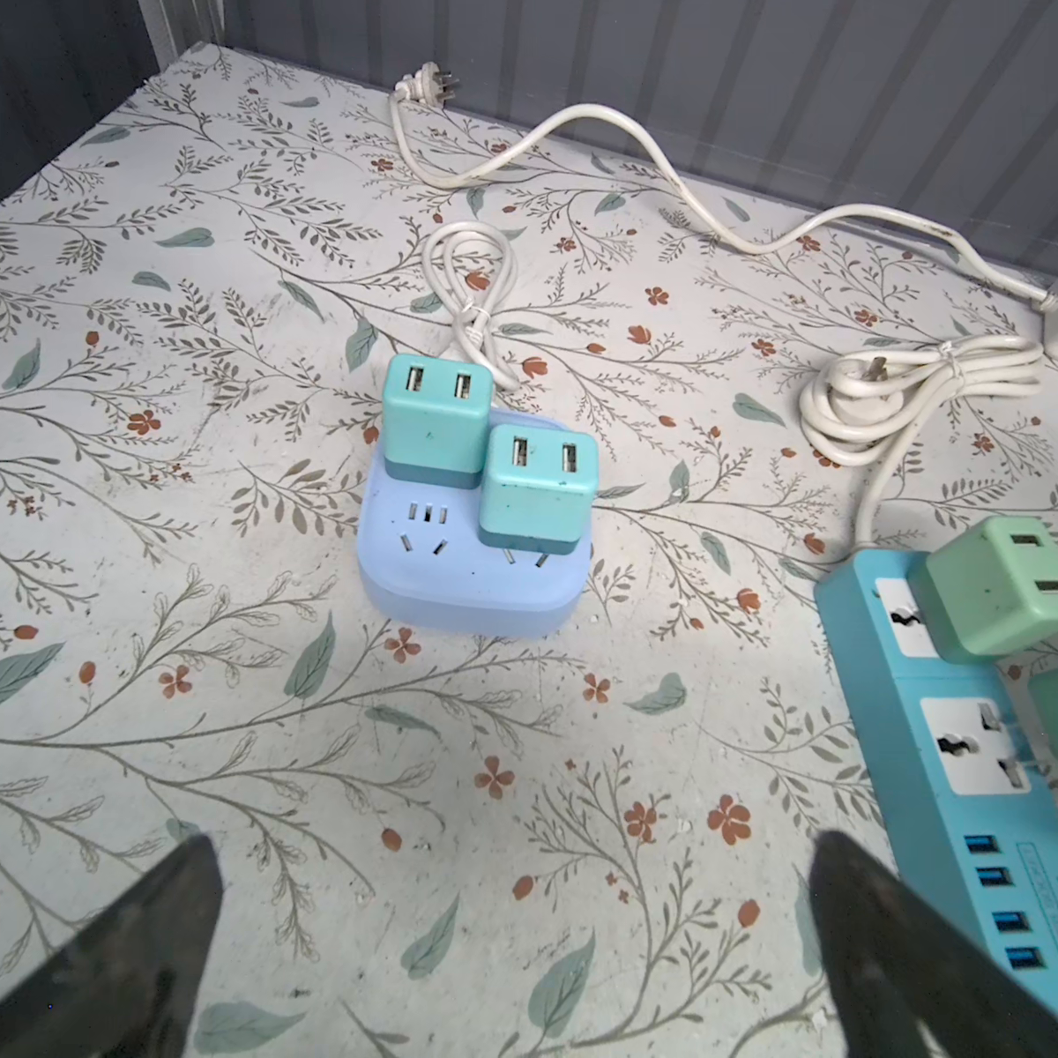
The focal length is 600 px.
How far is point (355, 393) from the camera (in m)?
0.315
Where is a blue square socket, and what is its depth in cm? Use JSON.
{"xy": [544, 465], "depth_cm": 21.2}
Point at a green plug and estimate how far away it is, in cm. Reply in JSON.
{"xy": [997, 592], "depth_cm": 21.9}
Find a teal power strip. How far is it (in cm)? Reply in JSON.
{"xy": [985, 850], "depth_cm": 20.9}
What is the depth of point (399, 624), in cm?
25.5
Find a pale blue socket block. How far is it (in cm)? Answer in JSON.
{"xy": [480, 589], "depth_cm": 23.4}
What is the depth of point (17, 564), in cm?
24.6
